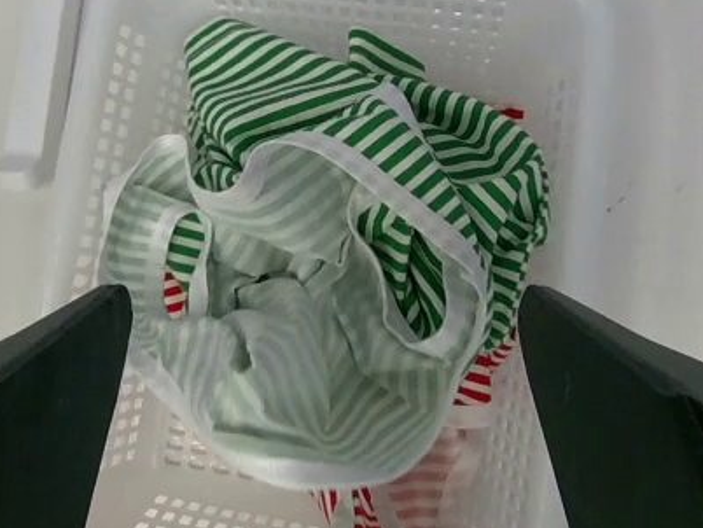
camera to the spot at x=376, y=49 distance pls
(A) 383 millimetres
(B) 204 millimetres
A

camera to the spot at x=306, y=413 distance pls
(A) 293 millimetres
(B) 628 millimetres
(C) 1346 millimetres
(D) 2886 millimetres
A

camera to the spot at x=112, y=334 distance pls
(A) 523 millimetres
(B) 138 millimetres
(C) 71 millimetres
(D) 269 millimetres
B

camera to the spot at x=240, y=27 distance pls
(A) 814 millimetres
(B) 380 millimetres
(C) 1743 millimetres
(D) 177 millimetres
B

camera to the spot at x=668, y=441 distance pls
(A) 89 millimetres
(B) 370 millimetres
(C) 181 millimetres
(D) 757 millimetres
A

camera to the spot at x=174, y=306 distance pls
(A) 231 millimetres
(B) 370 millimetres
B

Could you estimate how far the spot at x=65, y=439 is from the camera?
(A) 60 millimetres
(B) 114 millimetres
B

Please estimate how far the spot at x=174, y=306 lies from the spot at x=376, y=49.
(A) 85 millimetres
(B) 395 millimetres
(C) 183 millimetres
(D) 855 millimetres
C

